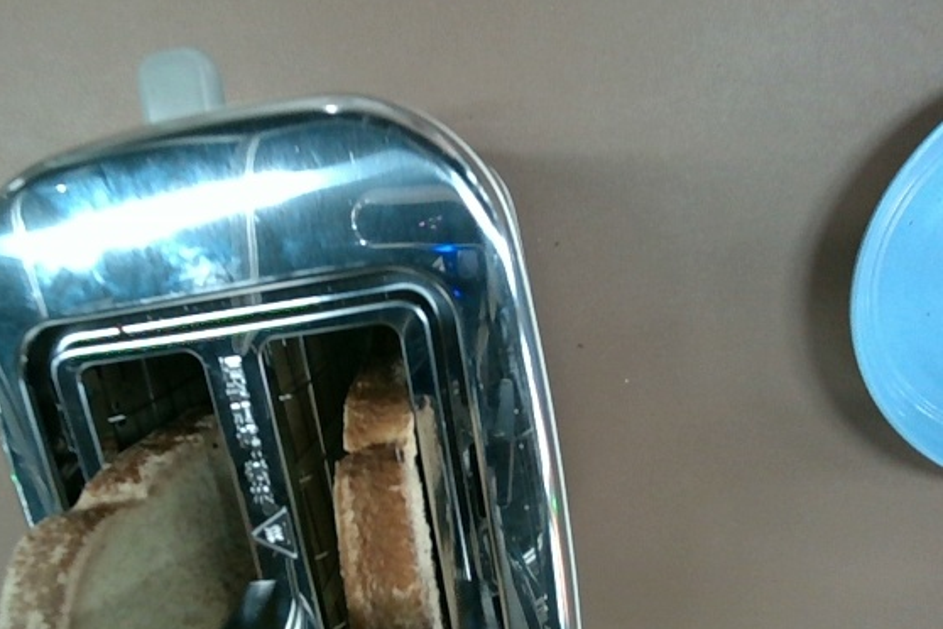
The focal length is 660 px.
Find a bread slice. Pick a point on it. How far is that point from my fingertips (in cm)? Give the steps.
Where the fingertips would meet: at (366, 616), depth ≈ 16.4 cm
Bread slice: at (381, 521), depth ≈ 14.4 cm
Ahead = object depth − fingertip depth = 14.4 − 16.4 = -2.0 cm
Right of the fingertips ≈ 0.5 cm
Down from the fingertips ≈ -2.9 cm
Total distance = √(ahead² + right² + down²) = √((-2.0)² + 0.5² + (-2.9)²) = 3.6 cm
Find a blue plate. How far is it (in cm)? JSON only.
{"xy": [899, 264], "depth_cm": 29.2}
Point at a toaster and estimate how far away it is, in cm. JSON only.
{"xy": [217, 261], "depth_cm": 16.0}
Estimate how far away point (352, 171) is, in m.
0.149
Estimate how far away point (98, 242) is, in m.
0.163
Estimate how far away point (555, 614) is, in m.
0.177
